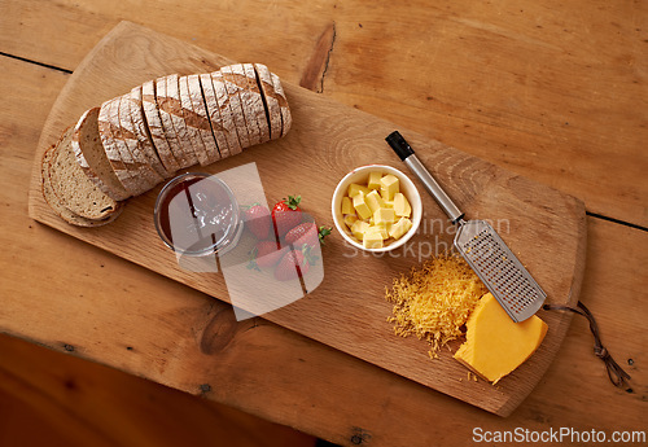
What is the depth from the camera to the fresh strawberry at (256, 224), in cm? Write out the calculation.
Edges: (258, 204), (258, 239)
Actual size parallel to the image plane ≈ 3.7 cm
Apparent size = 239 - 204 = 35 px
Focal length ≈ 530 px
Distance from the camera = focal length × actual size / apparent size = 530 × 3.7 / 35 = 56.0 cm
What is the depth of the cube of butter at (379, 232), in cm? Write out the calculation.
Edges: (365, 231), (388, 233)
Actual size parallel to the image plane ≈ 2.3 cm
Apparent size = √((388 - 365)² + (233 - 231)²) = 23 px
Distance from the camera = focal length × actual size / apparent size = 530 × 2.3 / 23 = 53.0 cm
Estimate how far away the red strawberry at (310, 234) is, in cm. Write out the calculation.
Edges: (285, 235), (330, 232)
Actual size parallel to the image plane ≈ 4.8 cm
Apparent size = √((330 - 285)² + (235 - 232)²) = 45 px
Distance from the camera = focal length × actual size / apparent size = 530 × 4.8 / 45 = 56.5 cm
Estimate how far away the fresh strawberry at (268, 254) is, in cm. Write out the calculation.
Edges: (256, 253), (284, 253)
Actual size parallel to the image plane ≈ 3.0 cm
Apparent size = 284 - 256 = 28 px
Distance from the camera = focal length × actual size / apparent size = 530 × 3.0 / 28 = 56.8 cm
